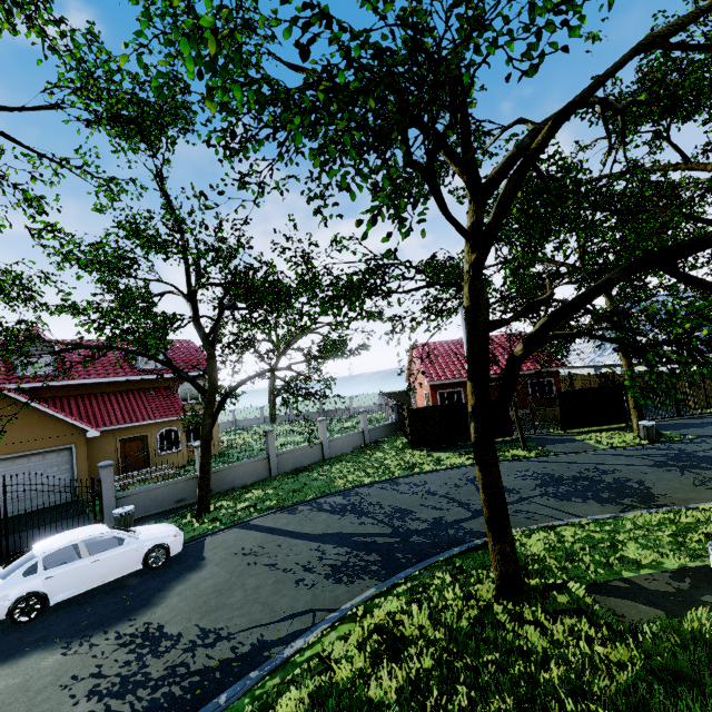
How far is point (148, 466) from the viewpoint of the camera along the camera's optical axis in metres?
22.2

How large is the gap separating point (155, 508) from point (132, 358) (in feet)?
21.4

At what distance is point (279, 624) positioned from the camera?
7.23 m

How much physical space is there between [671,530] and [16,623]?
52.2 ft

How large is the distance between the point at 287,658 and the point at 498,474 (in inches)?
199

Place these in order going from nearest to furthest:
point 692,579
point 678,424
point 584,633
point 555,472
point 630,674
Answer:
point 630,674, point 584,633, point 692,579, point 555,472, point 678,424

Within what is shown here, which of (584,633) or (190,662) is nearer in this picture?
(584,633)

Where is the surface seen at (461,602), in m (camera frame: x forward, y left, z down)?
(7.00, -2.07, 4.85)

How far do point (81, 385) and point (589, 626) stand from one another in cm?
2639

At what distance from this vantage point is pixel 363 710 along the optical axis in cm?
502

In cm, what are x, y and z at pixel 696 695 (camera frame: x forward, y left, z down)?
(461, -441, 440)

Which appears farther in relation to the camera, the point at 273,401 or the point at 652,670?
the point at 273,401

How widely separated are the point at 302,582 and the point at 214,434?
20.9 metres

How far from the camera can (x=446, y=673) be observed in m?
5.22

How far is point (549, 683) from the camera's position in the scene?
500cm

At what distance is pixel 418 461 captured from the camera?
18672mm

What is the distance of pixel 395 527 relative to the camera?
11141 millimetres

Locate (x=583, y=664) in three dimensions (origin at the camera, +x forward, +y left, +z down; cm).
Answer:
(533, -341, 462)

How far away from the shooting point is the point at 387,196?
16.0ft

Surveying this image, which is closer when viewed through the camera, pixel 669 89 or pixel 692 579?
pixel 692 579

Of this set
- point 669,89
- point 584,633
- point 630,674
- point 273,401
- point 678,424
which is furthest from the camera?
point 273,401

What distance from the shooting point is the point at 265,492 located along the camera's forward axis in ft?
53.0

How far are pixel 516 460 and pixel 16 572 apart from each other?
18.1 metres
